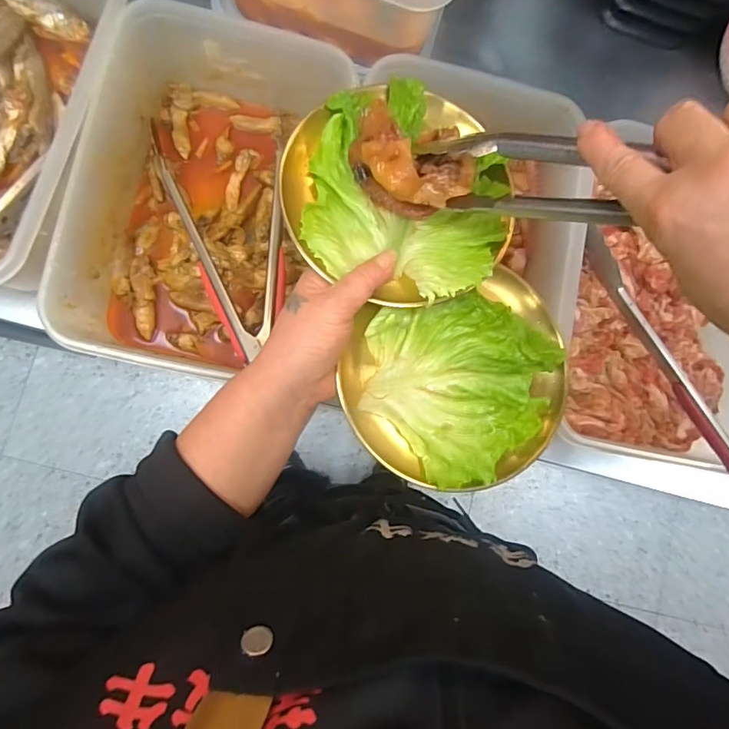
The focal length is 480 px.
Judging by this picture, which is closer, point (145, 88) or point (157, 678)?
point (157, 678)

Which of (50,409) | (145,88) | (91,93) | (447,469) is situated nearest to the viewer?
(447,469)

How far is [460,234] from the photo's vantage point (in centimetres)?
33.8

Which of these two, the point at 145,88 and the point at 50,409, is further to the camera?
the point at 50,409

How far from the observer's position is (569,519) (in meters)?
1.356

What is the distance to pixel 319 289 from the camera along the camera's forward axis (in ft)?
1.038

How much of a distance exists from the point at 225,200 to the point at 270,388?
10.73 inches

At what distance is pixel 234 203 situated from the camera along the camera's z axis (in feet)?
1.608

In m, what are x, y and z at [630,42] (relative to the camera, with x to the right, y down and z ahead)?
(0.336, -0.407, 0.614)

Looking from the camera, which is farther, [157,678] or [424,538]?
[424,538]

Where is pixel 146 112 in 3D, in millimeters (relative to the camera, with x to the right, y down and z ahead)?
(-210, -243, 465)

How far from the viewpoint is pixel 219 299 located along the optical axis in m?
0.404

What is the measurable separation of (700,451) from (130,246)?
60.0 centimetres

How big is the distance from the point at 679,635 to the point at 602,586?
0.250 m

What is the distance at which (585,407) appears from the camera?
472 mm

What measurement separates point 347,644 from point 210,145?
0.483 metres

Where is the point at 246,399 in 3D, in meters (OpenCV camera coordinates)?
(-0.074, 0.022, 0.303)

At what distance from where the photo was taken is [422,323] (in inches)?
13.84

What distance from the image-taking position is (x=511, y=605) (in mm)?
233

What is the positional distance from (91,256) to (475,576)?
1.323 feet

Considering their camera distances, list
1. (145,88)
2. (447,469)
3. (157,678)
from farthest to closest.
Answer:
(145,88)
(447,469)
(157,678)

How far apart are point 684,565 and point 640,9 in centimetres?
141.7

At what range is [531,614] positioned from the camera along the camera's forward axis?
232 millimetres
